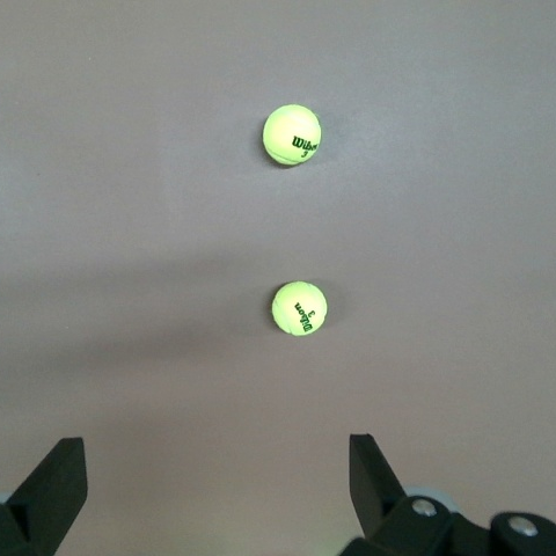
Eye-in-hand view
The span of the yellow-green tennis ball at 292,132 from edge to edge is 6 centimeters.
